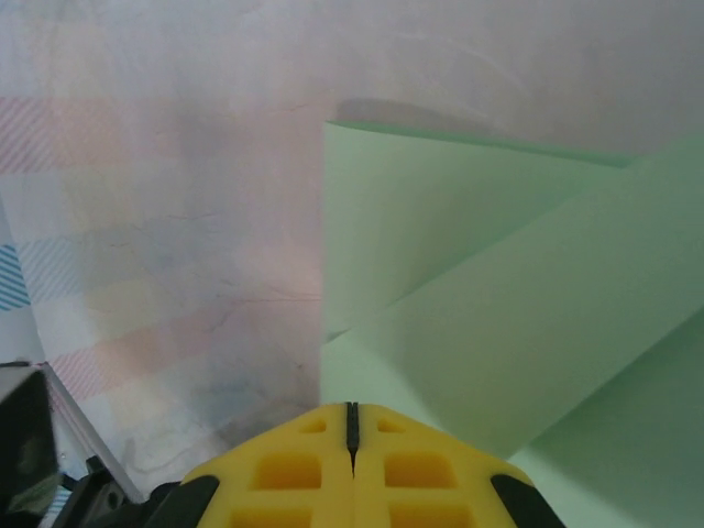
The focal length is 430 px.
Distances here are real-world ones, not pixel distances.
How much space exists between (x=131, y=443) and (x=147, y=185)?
24.2 cm

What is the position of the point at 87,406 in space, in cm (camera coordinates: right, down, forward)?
(-26.2, 14.2, 43.2)

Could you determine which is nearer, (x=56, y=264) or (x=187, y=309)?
(x=187, y=309)

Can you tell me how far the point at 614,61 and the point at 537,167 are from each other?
1.9cm

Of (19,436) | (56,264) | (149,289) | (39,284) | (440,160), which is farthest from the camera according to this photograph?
(39,284)

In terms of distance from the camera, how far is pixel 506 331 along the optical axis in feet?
0.275

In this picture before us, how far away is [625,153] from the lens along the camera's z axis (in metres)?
0.066

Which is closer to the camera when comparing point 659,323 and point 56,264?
point 659,323

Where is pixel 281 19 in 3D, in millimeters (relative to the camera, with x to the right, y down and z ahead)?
(-17, -63, 110)

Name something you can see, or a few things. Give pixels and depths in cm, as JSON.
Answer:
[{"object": "worktop", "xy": [165, 165], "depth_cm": 17.6}, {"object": "paper", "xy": [495, 319], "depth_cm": 8.5}]

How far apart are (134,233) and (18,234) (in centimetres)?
35.2

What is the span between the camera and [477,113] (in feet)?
0.264

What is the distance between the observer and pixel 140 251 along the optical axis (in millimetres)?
220

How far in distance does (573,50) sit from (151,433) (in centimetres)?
31.8

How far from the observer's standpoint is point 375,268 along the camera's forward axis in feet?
0.355

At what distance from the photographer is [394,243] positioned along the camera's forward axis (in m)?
0.102

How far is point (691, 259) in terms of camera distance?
0.204ft

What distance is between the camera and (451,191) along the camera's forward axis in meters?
0.088
